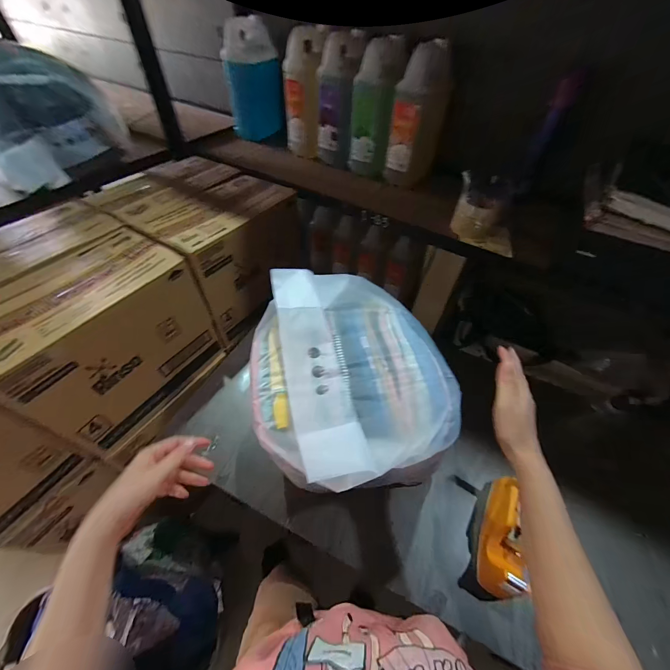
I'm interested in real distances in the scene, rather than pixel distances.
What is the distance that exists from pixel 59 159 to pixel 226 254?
0.538 meters

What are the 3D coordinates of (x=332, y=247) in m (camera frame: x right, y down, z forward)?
(-0.013, -0.374, 1.261)

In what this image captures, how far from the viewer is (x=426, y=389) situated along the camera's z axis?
415 millimetres

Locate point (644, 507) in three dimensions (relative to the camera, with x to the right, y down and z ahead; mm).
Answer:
(644, 358, 614)

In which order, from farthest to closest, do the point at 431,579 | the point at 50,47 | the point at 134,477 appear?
the point at 50,47, the point at 431,579, the point at 134,477

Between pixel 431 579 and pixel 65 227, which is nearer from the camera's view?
pixel 431 579

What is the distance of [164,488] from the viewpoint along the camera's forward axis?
0.414m

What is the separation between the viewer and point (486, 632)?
49.6 centimetres

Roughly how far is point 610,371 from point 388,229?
747mm

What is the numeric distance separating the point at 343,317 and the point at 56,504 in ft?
2.604

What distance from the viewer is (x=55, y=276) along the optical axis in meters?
0.615

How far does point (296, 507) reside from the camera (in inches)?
23.49

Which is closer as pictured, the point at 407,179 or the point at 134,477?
the point at 134,477

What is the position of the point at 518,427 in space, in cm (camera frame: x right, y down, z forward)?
(23.7, 12.0, 38.2)

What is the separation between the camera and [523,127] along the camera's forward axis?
825 millimetres

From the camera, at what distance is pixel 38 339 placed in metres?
0.505

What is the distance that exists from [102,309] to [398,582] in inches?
29.46

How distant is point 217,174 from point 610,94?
1.005 metres

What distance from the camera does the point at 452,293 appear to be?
96.4cm

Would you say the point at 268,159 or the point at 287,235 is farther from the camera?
the point at 268,159

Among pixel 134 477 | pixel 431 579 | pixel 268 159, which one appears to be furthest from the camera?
pixel 268 159

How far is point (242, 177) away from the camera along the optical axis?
2.954ft

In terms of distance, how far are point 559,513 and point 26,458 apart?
2.910 ft
